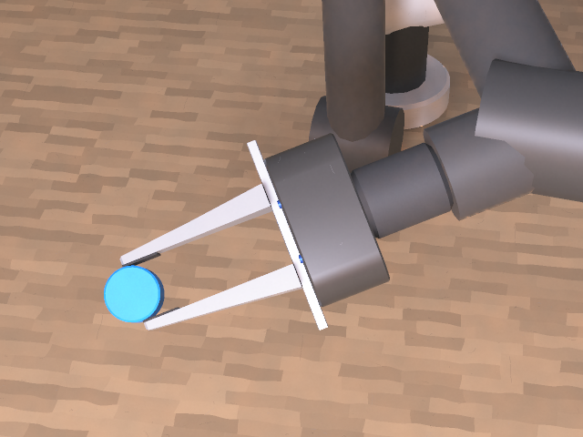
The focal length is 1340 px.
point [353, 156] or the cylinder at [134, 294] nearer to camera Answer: the cylinder at [134, 294]
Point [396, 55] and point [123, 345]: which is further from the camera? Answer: point [396, 55]
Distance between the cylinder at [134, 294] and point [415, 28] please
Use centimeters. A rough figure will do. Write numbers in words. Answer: seventy-nine centimetres
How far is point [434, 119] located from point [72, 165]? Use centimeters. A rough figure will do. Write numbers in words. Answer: forty-one centimetres
